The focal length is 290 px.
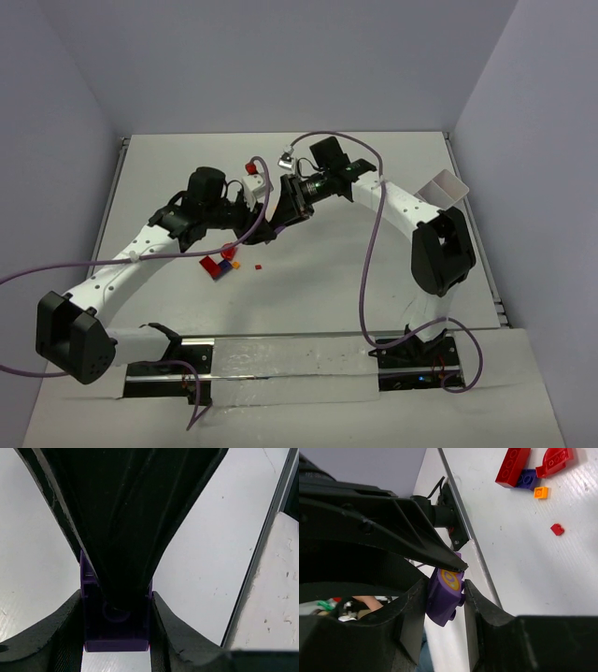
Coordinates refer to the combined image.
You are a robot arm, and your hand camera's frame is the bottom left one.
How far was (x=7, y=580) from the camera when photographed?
305mm

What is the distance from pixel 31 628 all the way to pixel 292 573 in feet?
1.373

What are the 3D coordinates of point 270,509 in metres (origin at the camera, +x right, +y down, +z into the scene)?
(0.181, -0.075, 0.441)

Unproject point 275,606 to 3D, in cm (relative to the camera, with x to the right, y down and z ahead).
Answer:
(17.6, 6.5, 41.1)

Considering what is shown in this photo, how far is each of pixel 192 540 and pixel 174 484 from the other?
0.286 meters

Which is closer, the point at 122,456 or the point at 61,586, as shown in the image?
the point at 122,456

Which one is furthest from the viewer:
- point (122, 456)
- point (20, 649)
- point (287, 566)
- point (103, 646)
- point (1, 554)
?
point (287, 566)

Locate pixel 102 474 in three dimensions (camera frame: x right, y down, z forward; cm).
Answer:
(-1.6, -2.8, 9.4)

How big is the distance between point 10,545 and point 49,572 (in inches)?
2.10

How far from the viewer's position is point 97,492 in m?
0.095

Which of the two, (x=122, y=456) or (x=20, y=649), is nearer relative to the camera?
(x=20, y=649)

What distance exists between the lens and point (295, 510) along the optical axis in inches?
17.42

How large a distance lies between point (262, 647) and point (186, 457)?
357 millimetres

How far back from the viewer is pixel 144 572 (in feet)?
0.381

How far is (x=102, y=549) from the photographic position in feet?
0.340

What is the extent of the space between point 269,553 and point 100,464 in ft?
1.241

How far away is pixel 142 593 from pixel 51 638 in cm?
4.7

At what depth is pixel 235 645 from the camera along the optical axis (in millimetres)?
381

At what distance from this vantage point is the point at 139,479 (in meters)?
0.099

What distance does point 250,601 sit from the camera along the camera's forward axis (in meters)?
0.398

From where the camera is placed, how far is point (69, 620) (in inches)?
3.99

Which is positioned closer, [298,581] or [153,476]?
[153,476]

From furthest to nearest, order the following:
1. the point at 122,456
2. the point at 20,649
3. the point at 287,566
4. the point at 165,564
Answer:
the point at 287,566 → the point at 165,564 → the point at 122,456 → the point at 20,649
